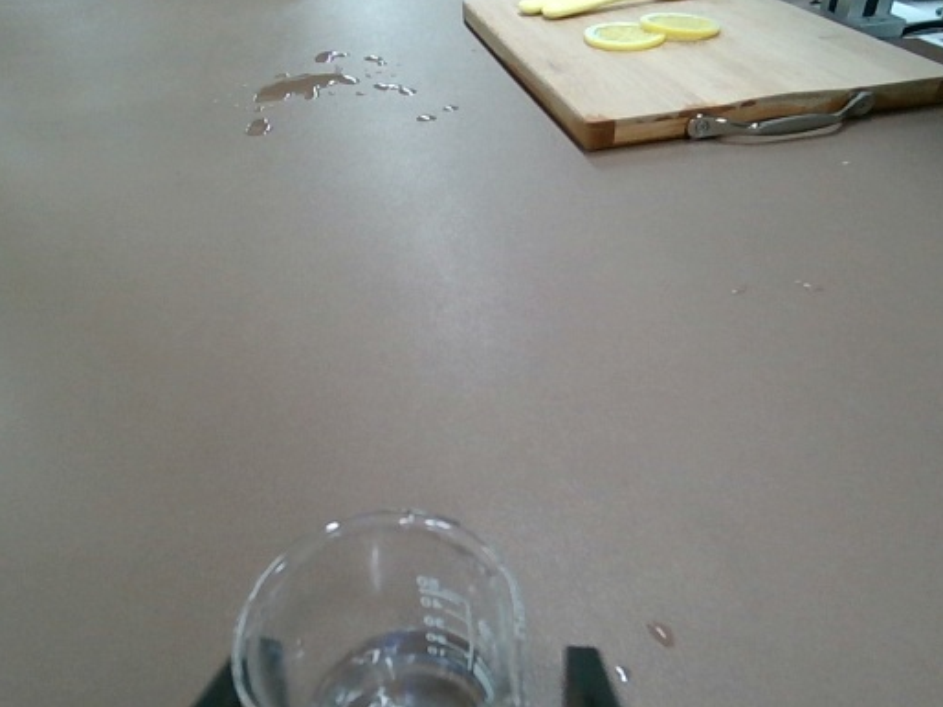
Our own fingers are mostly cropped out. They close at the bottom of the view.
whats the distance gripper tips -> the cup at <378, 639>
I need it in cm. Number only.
2.2
